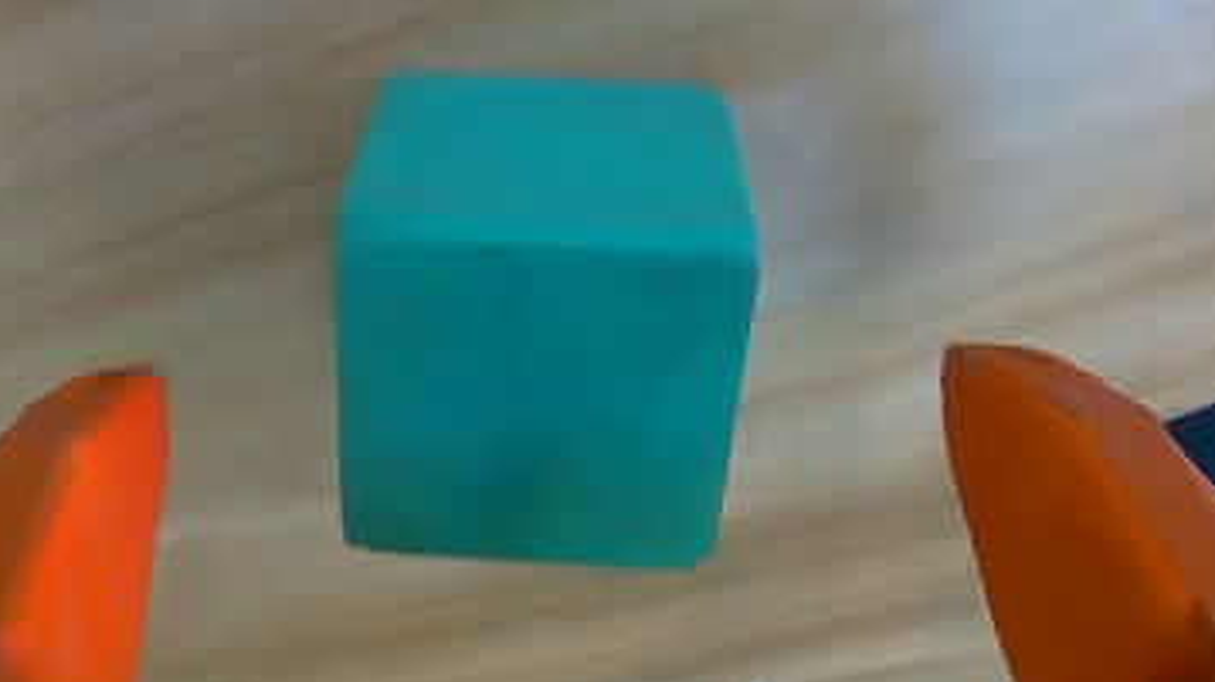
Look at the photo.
Teleop here, how wide is the green cube at pixel (x=544, y=320) so I can set the jaws? Use m.

Around 0.040 m

Depth of the green cube at pixel (x=544, y=320) from the viewer? Use m.

Around 0.128 m

